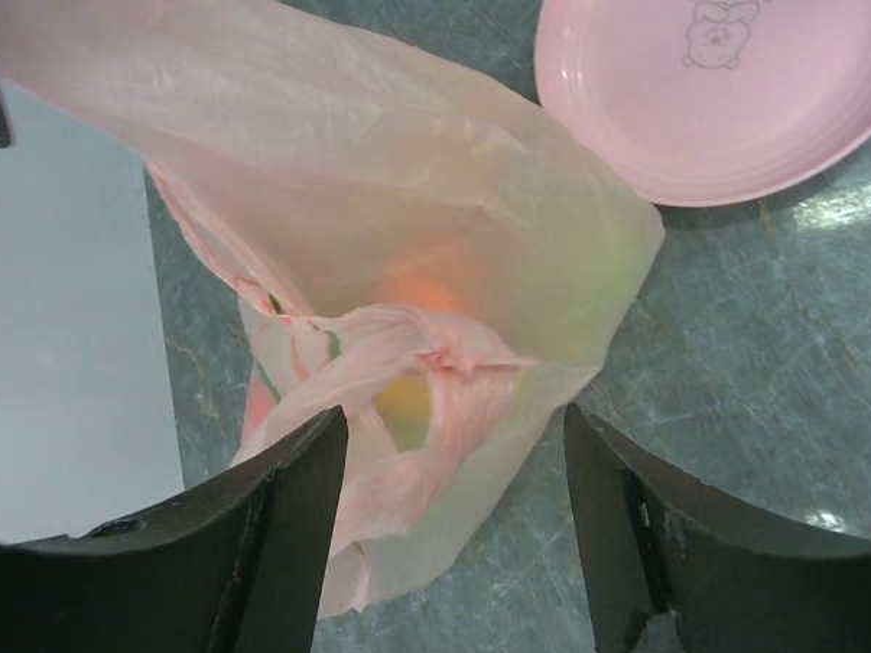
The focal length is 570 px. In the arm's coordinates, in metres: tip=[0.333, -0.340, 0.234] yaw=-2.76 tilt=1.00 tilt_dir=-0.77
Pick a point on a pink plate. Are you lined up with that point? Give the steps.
Pink plate: at (709, 101)
Where the gripper would land if lowered straight down: (655, 378)
Gap right in the picture ≈ 0.032 m
Gap up in the picture ≈ 0.154 m
Picture right, in the arm's axes = (cos(yaw), sin(yaw)) = (cos(-2.76), sin(-2.76)) = (-0.928, -0.372)
Picture up, in the arm's axes = (-sin(yaw), cos(yaw)) = (0.372, -0.928)
Move = gap right · picture right + gap up · picture up = 0.032 · (-0.928, -0.372) + 0.154 · (0.372, -0.928) = (0.028, -0.155) m
New position = tip + move = (0.333, -0.340) + (0.028, -0.155) = (0.361, -0.495) m
Length of the move = √(0.028² + (-0.155)²) = 0.158 m
Lined up (within 0.02 m)? 0.158 ≥ 0.02, so no
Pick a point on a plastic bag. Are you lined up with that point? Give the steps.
Plastic bag: at (434, 259)
Where the gripper would land if lowered straight down: (655, 378)
Gap right in the picture ≈ -0.086 m
Gap up in the picture ≈ 0.064 m
Picture right, in the arm's axes = (cos(yaw), sin(yaw)) = (cos(-2.76), sin(-2.76)) = (-0.928, -0.372)
Picture up, in the arm's axes = (-sin(yaw), cos(yaw)) = (0.372, -0.928)
Move = gap right · picture right + gap up · picture up = -0.086 · (-0.928, -0.372) + 0.064 · (0.372, -0.928) = (0.104, -0.027) m
New position = tip + move = (0.333, -0.340) + (0.104, -0.027) = (0.437, -0.367) m
Length of the move = √(0.104² + (-0.027)²) = 0.107 m
Lined up (within 0.02 m)? 0.107 ≥ 0.02, so no
